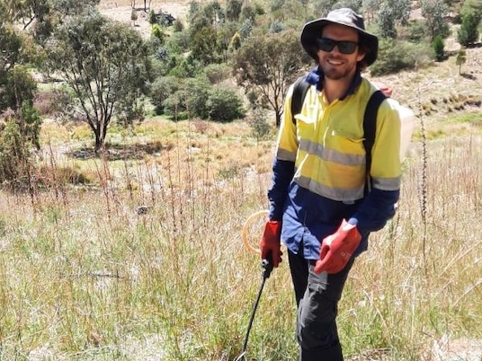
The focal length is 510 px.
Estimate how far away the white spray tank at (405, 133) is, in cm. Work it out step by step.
Edge pixels: (391, 98), (403, 161)
True size ≈ 25.7 cm
Size in pixels = √((403 - 391)² + (161 - 98)²) = 64 px
Distance from the camera = focal length × true size / size in pixels = 510 × 25.7 / 64 = 204.8 cm
